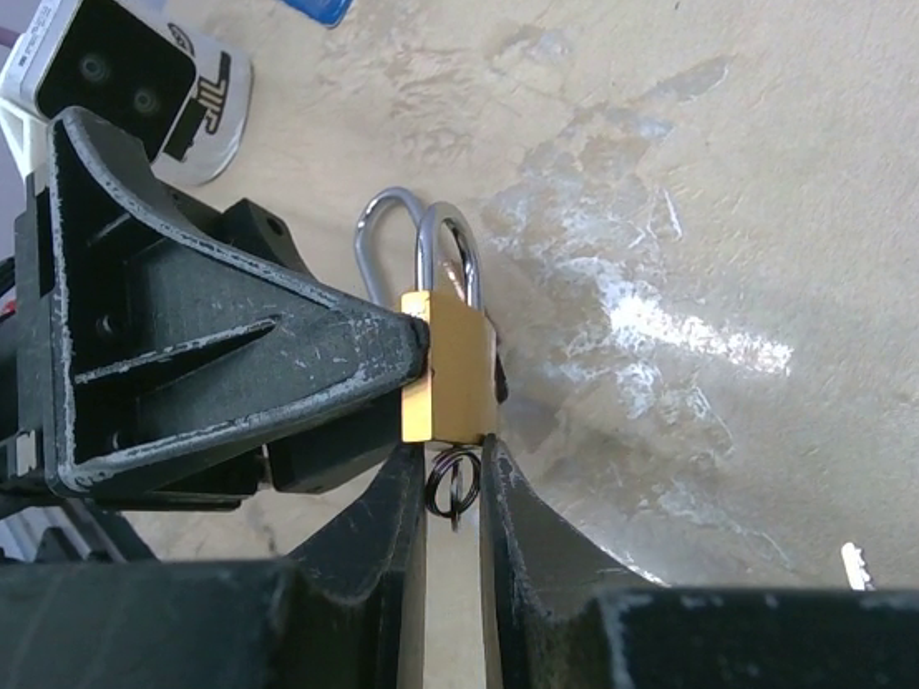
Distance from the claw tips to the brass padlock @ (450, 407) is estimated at 1.7 cm.
